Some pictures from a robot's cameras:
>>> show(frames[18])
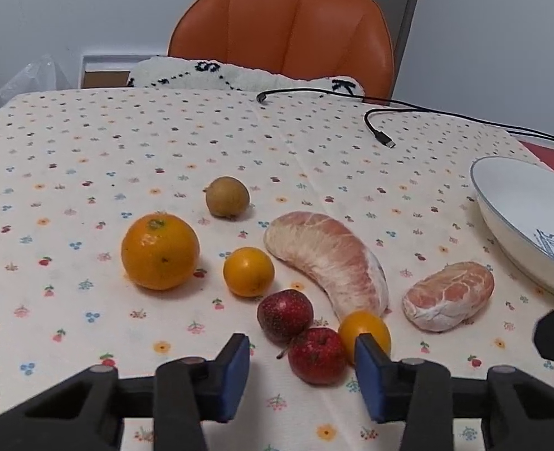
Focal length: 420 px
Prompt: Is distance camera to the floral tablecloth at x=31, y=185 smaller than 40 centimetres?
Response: yes

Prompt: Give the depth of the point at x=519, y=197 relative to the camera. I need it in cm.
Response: 34.4 centimetres or so.

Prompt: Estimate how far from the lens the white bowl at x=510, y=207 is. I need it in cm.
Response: Roughly 33.4 centimetres.

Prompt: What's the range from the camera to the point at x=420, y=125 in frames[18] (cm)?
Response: Estimated at 52.5 centimetres.

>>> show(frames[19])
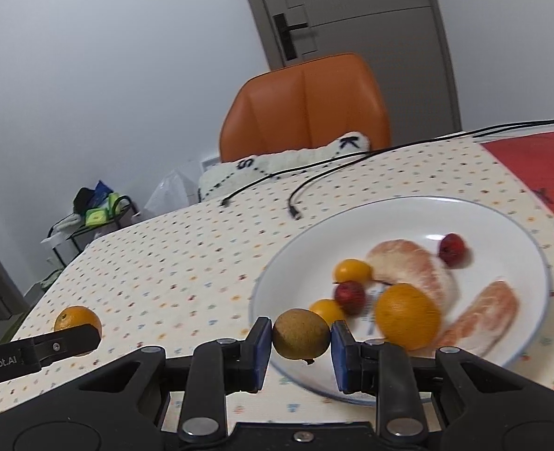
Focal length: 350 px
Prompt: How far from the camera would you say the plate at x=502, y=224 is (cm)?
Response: It's roughly 22.6 centimetres from the lens.

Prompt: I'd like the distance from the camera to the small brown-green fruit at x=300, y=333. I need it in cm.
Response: The depth is 12.8 centimetres.

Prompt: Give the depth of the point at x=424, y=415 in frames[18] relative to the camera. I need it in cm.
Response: It's 7.4 centimetres away.

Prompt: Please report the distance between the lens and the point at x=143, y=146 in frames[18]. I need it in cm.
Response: It's roughly 34.0 centimetres from the lens.

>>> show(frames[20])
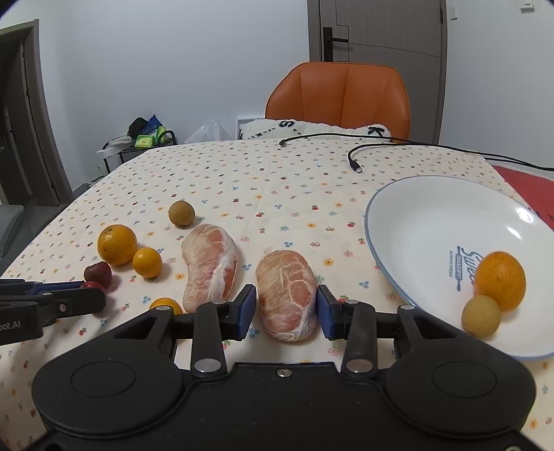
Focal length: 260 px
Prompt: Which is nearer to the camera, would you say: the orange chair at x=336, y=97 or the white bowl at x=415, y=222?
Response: The closer one is the white bowl.

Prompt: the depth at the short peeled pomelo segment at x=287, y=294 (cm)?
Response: It's about 12.7 centimetres away.

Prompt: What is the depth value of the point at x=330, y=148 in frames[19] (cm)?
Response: That's 79.8 centimetres.

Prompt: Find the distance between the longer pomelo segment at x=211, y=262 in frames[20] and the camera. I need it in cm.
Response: Depth: 17.9 centimetres.

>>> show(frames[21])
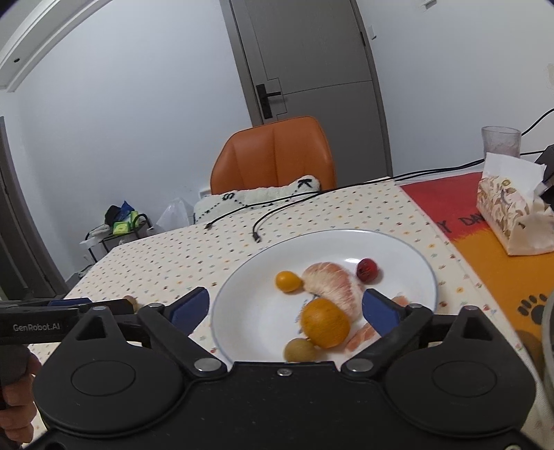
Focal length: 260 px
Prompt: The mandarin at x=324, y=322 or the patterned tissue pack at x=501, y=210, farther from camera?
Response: The patterned tissue pack sits farther back.

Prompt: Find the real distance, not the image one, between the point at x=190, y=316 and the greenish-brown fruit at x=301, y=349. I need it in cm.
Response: Estimated: 10.6 centimetres.

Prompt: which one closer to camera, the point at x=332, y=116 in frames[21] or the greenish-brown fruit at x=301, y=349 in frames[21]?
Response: The nearer one is the greenish-brown fruit at x=301, y=349 in frames[21].

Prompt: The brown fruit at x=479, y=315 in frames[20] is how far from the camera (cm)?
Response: 11.3 centimetres.

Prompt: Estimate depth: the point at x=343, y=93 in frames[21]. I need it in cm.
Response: The depth is 150.6 centimetres.

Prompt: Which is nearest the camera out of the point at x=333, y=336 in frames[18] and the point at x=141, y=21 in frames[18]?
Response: The closer one is the point at x=333, y=336 in frames[18].

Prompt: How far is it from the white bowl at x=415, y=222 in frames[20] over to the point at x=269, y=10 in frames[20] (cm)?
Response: About 165.5 centimetres, straight-line.

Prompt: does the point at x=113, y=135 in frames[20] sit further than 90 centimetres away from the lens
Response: yes

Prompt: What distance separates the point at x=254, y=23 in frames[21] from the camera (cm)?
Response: It's about 128.6 centimetres away.

